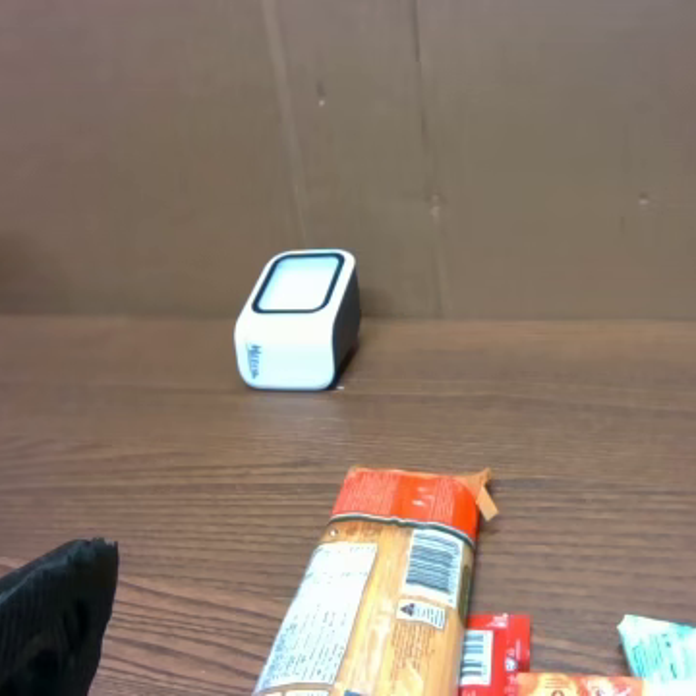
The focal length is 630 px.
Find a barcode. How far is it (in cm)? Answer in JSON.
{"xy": [432, 577], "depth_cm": 30.0}
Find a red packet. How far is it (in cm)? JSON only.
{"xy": [495, 635], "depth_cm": 29.2}
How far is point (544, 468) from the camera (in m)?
0.412
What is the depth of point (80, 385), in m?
0.597
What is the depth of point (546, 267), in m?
0.606
